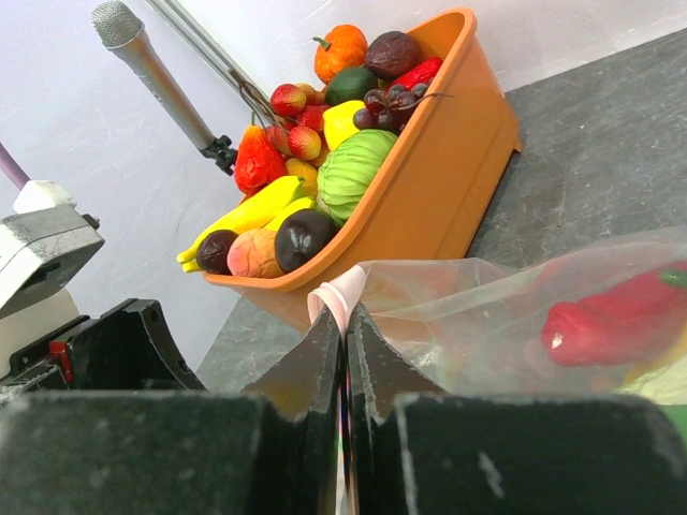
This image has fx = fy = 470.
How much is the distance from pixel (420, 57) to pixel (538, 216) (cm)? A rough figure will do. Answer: Around 25 centimeters.
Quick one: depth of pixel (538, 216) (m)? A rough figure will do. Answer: That's 0.48 meters.
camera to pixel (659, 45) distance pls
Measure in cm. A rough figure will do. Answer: 51 centimeters or so.
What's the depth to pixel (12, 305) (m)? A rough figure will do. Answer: It's roughly 0.19 meters from the lens.
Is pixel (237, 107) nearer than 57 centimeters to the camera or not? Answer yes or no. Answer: no
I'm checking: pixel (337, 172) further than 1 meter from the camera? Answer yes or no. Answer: no
